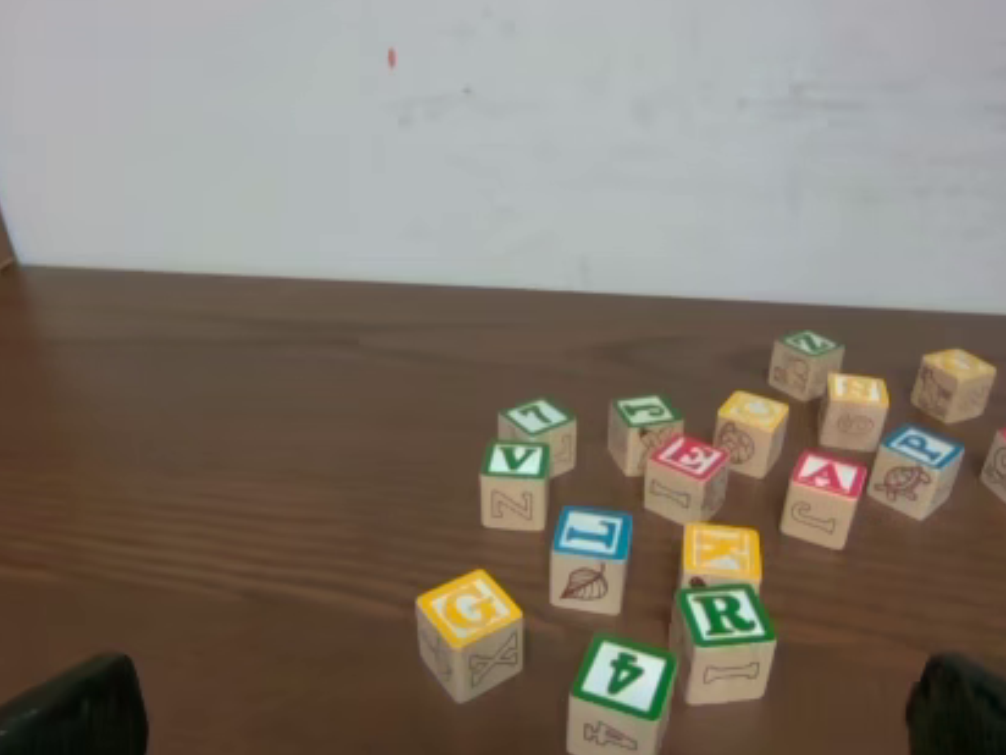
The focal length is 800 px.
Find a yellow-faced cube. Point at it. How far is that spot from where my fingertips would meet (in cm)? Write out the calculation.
Where the fingertips would meet: at (512, 700), depth ≈ 9.5 cm
Yellow-faced cube: at (958, 377), depth ≈ 43.8 cm
Ahead = object depth - fingertip depth = 43.8 - 9.5 = 34.3 cm
Right of the fingertips ≈ 24.4 cm
Down from the fingertips ≈ -5.7 cm
Straight-line distance = √(ahead² + right² + down²) = √(34.3² + 24.4² + (-5.7)²) = 42.5 cm
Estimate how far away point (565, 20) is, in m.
0.523
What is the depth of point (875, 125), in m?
0.527
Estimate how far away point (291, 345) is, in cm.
54.2
